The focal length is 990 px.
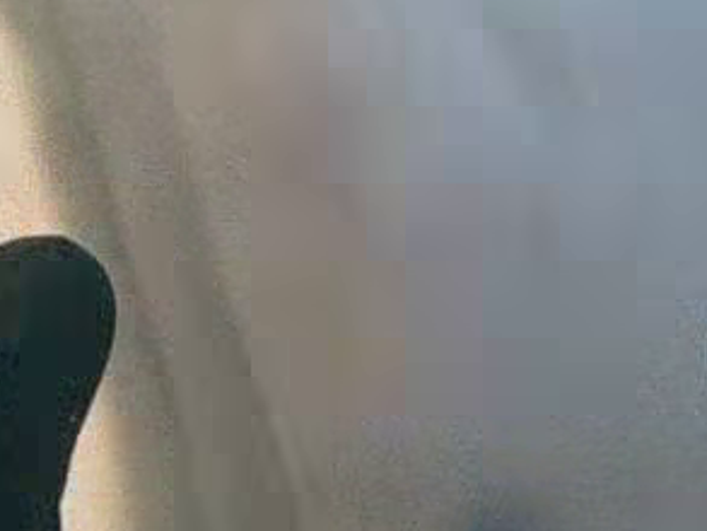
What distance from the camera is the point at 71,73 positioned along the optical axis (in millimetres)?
323

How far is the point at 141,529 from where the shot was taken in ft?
0.77

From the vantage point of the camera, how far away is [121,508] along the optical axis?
23.7 cm

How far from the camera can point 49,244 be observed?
0.325 ft

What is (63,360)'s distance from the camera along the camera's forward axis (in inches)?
3.61

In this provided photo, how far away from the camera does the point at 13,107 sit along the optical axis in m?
0.31

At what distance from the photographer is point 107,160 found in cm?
30.2
